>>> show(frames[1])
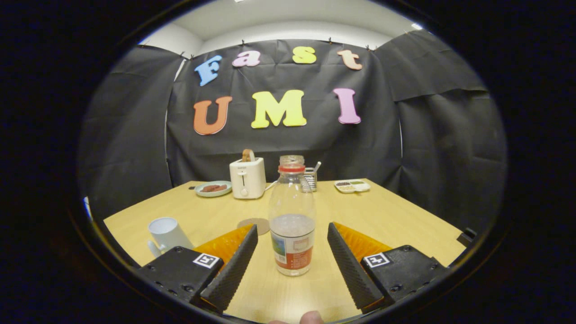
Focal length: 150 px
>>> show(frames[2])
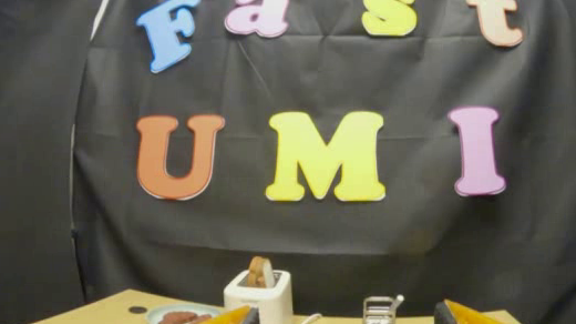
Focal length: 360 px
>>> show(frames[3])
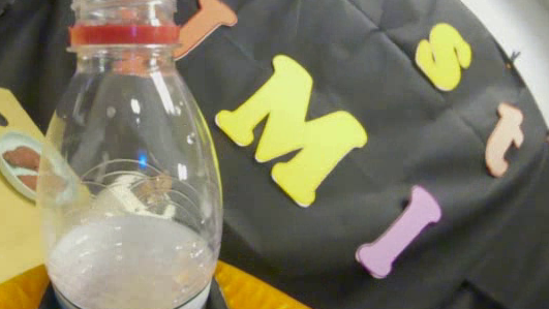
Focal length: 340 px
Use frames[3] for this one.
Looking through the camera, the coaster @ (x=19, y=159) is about 539 millimetres away.
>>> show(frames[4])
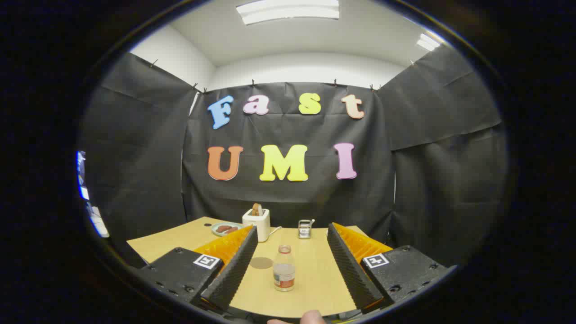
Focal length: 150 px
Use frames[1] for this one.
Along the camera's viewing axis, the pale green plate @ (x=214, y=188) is 662 millimetres out.
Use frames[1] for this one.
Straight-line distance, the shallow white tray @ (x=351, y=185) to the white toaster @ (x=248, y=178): 444 millimetres.
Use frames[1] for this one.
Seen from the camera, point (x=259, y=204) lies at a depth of 514 millimetres.
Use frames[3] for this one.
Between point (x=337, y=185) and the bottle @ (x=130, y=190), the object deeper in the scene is point (x=337, y=185).
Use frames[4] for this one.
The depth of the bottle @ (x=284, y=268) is 289 millimetres.
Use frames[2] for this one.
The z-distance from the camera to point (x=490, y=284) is 866 millimetres.
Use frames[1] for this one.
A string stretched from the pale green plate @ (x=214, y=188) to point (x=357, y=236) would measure 715 millimetres.
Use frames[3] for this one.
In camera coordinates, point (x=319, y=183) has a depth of 881 millimetres.
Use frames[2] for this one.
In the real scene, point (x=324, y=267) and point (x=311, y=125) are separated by 482 millimetres, point to point.
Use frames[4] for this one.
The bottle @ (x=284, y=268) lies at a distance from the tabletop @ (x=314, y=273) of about 209 millimetres.
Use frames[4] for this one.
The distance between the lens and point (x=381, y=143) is 1006 millimetres.
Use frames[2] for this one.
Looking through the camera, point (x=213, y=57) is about 1236 millimetres away.
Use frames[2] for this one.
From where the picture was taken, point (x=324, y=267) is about 979 millimetres away.
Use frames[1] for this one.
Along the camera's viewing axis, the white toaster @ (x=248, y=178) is 540 millimetres out.
